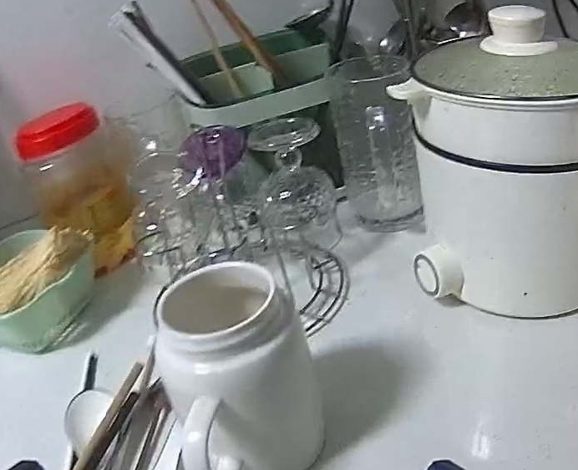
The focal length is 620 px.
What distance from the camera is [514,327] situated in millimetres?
439

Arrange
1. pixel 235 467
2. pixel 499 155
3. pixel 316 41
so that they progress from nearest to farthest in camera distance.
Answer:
pixel 235 467, pixel 499 155, pixel 316 41

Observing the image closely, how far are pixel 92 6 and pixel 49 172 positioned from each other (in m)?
0.187

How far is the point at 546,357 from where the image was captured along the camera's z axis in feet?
1.331

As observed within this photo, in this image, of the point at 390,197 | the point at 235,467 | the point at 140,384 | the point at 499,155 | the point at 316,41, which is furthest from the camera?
the point at 316,41

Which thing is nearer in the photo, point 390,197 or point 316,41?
point 390,197

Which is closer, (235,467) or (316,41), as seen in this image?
(235,467)

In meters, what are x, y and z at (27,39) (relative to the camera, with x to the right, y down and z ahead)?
(-0.272, -0.216, 0.595)

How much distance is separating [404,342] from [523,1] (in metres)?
0.512

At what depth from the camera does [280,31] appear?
0.663 meters

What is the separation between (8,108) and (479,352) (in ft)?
1.754

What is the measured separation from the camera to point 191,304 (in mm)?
347

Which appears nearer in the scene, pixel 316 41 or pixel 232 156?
pixel 232 156

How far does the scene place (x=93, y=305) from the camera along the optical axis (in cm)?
57.1

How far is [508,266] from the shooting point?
1.377 ft

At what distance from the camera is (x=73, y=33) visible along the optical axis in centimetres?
60.7

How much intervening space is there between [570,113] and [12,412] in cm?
47.0

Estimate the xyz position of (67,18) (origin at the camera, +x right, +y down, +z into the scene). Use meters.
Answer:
(-0.227, -0.235, 0.598)

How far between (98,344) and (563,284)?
385 mm

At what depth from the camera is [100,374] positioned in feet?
1.580

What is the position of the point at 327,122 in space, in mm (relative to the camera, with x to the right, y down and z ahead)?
(39, -113, 612)

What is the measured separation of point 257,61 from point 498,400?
14.92 inches

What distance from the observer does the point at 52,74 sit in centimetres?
62.0
